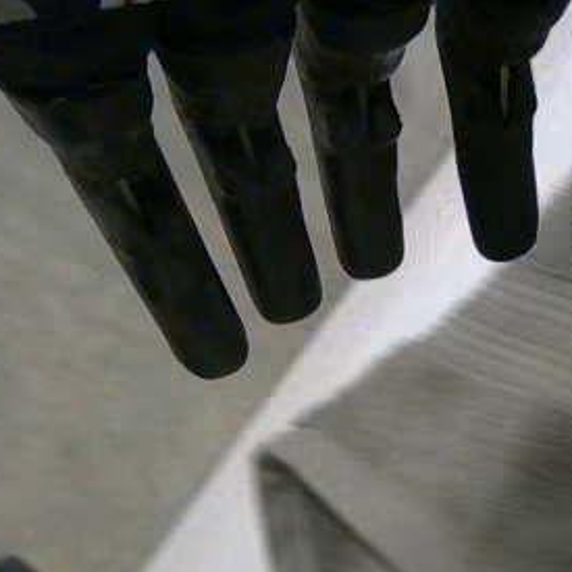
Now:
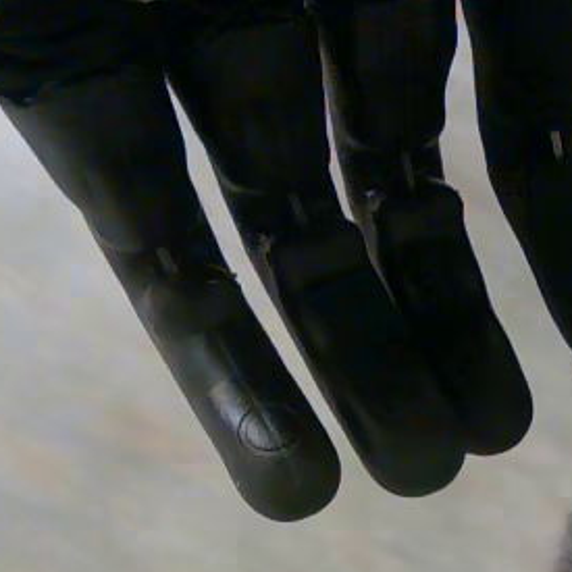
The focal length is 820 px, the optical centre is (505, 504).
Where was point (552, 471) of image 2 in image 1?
[84, 289]
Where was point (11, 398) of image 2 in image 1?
out of view
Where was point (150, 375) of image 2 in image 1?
out of view
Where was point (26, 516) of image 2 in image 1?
out of view
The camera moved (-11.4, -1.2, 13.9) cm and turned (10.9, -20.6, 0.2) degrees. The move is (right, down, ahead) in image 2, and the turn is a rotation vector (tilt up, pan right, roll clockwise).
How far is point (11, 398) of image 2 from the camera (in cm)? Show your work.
Match in image 1: out of view, so can't triangulate
Depth by eye ≈ 53.5 cm
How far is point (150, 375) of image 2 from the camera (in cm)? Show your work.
Match in image 1: out of view, so can't triangulate
Depth by eye ≈ 54.8 cm
